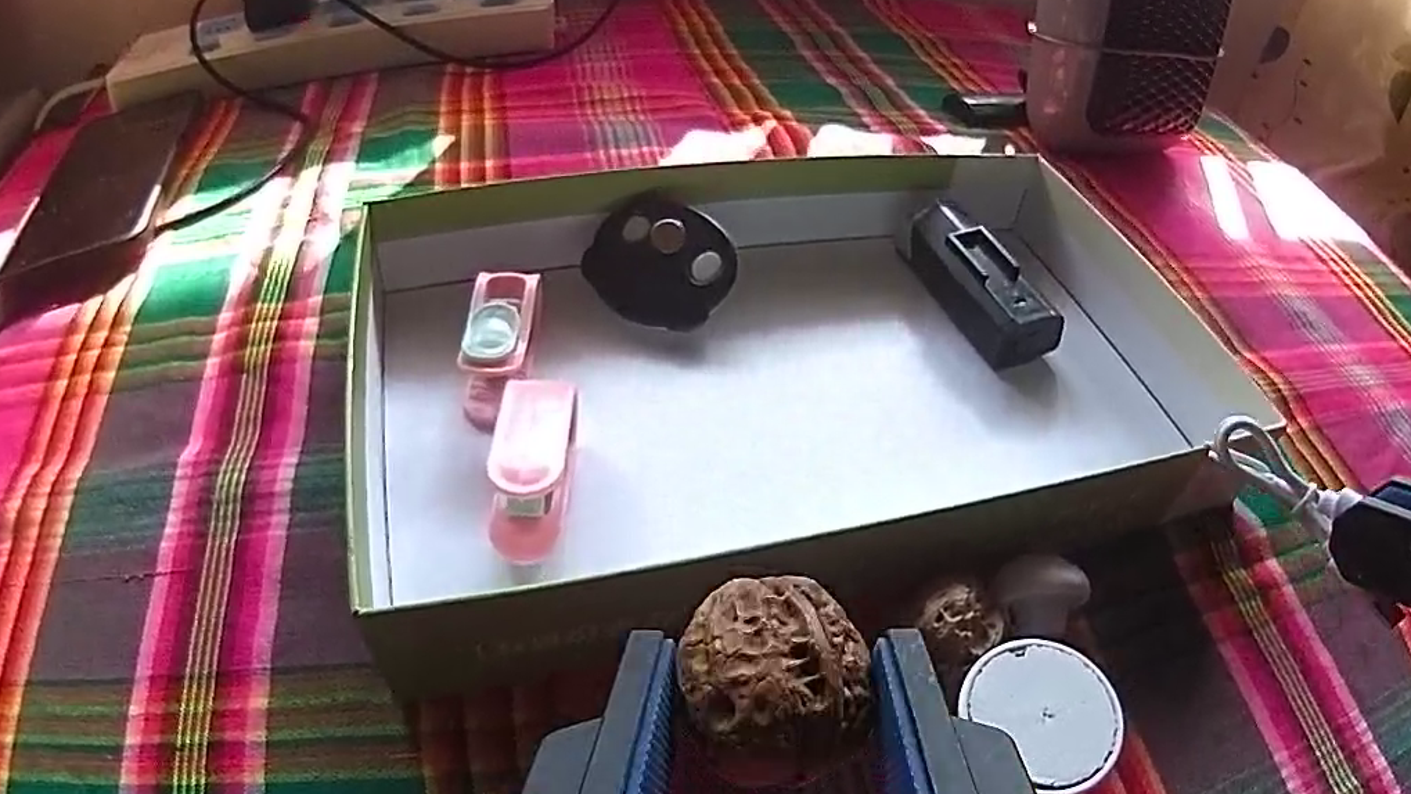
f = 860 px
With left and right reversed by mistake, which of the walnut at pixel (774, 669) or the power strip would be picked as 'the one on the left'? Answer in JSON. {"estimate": "the walnut"}
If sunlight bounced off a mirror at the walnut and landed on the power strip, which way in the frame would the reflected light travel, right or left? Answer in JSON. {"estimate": "left"}
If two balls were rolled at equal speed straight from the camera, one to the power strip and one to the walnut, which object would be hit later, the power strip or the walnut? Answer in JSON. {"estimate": "the power strip"}
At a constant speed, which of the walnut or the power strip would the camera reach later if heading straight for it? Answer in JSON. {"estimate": "the power strip"}
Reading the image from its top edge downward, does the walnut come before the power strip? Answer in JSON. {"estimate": "no"}
